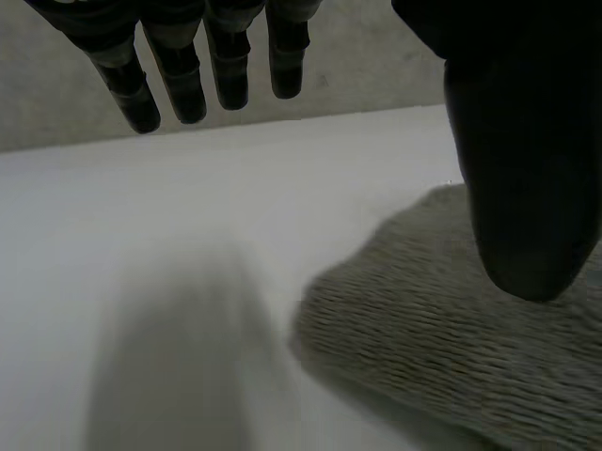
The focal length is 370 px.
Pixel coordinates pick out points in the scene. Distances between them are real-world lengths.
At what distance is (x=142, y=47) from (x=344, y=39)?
1.213 feet

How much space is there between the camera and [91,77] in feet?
1.922

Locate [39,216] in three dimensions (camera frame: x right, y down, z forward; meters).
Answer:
(-0.246, -0.011, 0.344)

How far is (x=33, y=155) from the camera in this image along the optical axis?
559mm

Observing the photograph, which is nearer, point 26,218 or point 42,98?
point 26,218

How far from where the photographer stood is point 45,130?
0.592 metres

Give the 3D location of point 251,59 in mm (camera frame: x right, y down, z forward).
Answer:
(-91, -307, 666)

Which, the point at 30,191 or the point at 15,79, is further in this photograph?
the point at 15,79

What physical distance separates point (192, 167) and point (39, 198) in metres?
0.169

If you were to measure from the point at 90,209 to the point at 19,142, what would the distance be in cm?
35.4

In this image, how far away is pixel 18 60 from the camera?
0.544 m

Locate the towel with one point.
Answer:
(452, 348)

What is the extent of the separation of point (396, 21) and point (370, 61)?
0.092m

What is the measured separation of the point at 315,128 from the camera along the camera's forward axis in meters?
0.680

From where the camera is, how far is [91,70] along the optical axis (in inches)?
22.91

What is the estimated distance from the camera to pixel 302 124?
0.711m

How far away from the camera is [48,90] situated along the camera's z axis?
0.572m

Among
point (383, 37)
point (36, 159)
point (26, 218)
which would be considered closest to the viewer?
point (26, 218)
